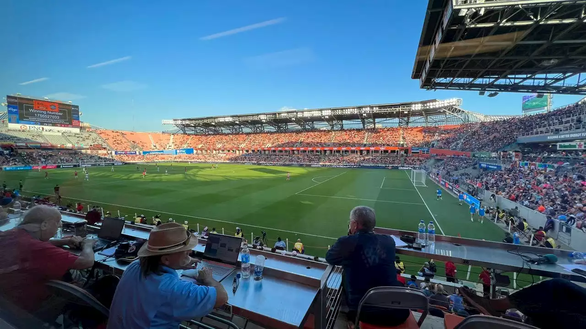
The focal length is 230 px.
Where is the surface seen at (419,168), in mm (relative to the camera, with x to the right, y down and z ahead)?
(21315, 735, 39531)

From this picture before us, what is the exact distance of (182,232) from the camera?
2008 mm

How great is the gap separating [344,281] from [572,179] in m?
19.0

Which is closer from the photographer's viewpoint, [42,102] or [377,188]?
[377,188]

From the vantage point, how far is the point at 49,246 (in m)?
2.55

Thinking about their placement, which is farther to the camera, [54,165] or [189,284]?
[54,165]

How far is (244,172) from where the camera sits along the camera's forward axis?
123 ft

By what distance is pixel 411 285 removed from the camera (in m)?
4.21

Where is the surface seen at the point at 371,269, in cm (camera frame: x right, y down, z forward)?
(86, 115, 256)

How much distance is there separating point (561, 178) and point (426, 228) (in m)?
10.4

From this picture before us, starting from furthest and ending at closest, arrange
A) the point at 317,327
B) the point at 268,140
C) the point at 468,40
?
the point at 268,140 → the point at 468,40 → the point at 317,327

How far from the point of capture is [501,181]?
18.1 m

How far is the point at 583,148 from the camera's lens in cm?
1756

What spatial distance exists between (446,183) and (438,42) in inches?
827

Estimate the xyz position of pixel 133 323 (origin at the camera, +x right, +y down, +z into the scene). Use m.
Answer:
(-1.16, 1.16, 1.71)

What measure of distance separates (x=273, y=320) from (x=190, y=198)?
18.1 metres

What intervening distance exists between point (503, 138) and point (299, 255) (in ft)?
124

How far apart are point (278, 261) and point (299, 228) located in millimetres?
9056

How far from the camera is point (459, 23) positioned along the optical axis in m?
6.38

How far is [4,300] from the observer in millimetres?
2135

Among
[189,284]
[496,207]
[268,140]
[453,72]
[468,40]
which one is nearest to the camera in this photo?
[189,284]

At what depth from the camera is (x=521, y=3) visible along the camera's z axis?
562 cm

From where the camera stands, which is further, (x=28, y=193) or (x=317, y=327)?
(x=28, y=193)
